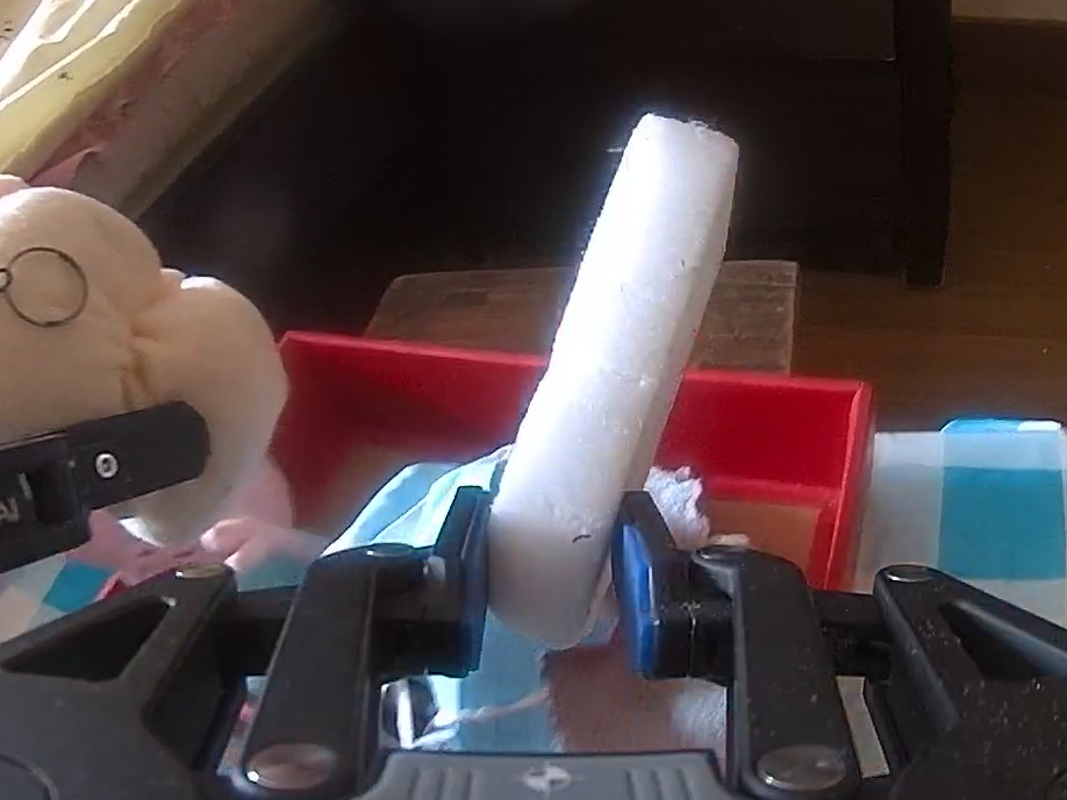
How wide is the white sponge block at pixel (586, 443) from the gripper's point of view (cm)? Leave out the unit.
2
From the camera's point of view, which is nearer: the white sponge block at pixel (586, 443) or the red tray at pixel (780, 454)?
white sponge block
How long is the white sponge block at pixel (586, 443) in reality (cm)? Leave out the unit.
8
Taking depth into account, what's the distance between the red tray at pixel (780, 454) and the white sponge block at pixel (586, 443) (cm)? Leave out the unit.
24
